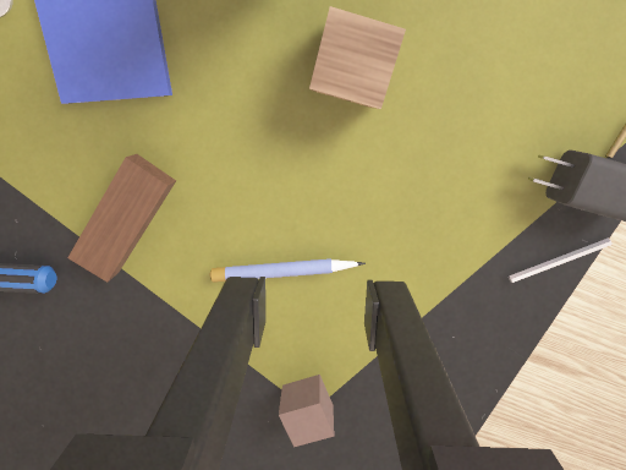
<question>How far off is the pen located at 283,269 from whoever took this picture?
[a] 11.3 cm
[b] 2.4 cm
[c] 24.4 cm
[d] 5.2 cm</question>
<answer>c</answer>
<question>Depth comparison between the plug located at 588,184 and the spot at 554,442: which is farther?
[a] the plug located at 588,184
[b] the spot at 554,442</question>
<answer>b</answer>
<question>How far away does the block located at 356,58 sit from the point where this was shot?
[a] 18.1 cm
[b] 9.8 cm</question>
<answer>a</answer>
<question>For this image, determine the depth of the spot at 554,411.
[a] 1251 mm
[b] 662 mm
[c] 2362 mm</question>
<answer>a</answer>
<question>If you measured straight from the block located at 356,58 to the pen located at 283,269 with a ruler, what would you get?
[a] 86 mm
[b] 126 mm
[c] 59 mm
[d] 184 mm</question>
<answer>b</answer>
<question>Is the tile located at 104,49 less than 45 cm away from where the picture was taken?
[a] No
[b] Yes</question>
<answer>b</answer>
